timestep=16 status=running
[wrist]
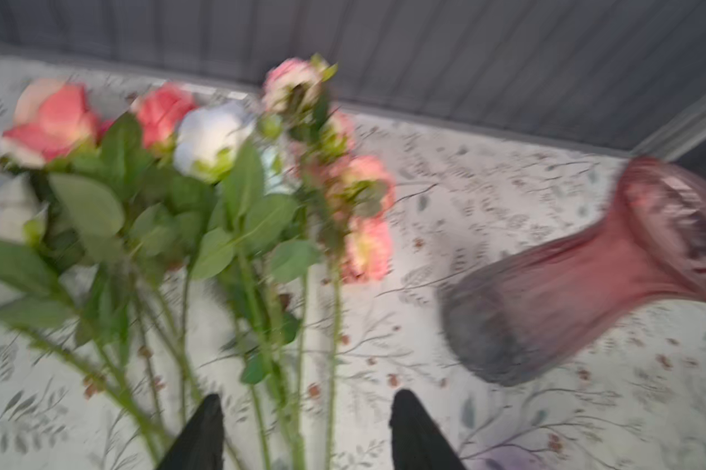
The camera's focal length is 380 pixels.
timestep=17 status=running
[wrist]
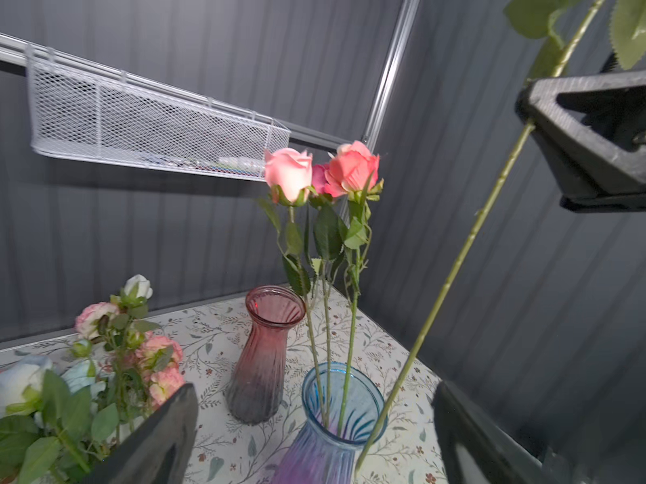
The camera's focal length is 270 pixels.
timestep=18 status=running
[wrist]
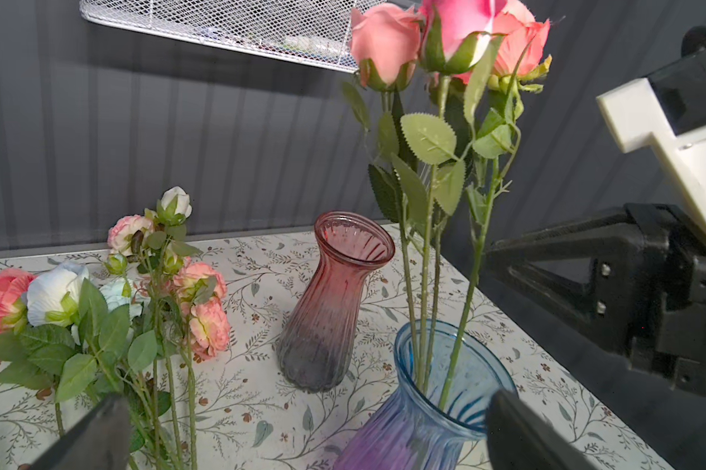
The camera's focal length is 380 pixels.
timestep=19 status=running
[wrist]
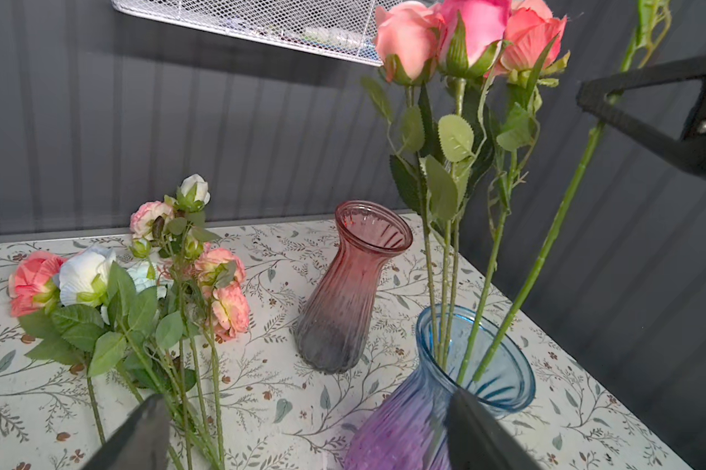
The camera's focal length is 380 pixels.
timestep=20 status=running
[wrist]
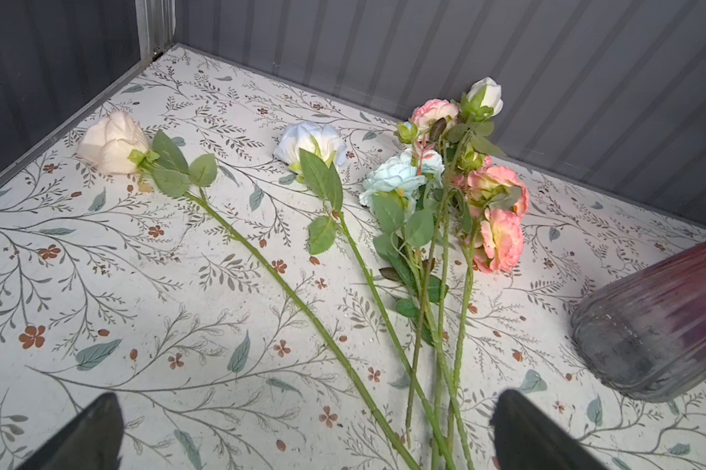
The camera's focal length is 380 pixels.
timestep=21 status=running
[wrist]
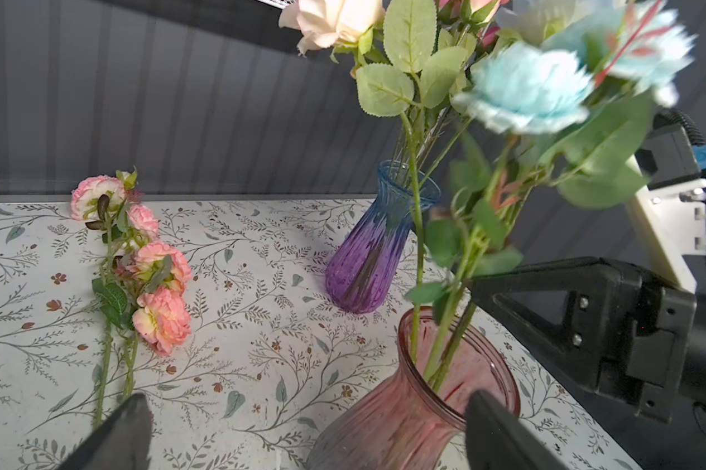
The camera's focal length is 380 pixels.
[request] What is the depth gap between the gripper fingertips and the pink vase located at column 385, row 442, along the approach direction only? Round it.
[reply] 12 cm
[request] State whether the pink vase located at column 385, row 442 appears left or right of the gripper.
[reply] right
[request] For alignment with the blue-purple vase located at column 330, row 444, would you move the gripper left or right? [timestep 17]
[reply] right
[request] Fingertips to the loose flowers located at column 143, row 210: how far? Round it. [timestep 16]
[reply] 27 cm
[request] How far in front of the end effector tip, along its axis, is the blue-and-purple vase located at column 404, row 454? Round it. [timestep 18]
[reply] 12 cm
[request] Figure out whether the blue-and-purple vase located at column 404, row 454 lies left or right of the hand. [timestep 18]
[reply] right
